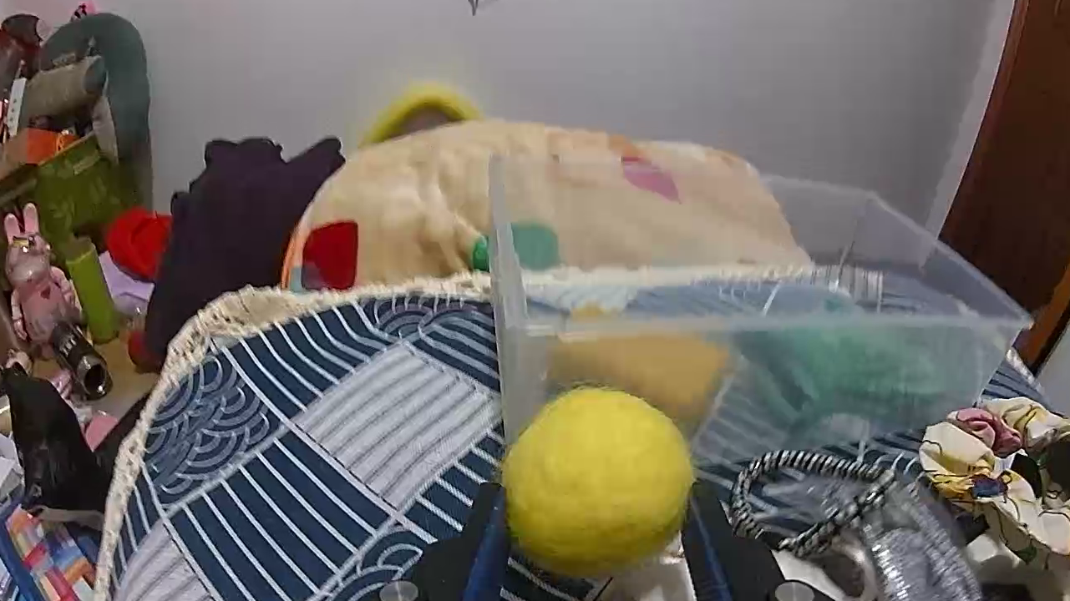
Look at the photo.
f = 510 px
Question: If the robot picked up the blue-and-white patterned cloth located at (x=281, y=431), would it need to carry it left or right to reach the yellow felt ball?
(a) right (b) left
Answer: (a)

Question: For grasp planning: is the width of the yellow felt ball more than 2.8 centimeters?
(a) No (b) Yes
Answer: (b)

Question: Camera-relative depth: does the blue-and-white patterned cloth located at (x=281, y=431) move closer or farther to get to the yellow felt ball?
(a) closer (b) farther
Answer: (a)

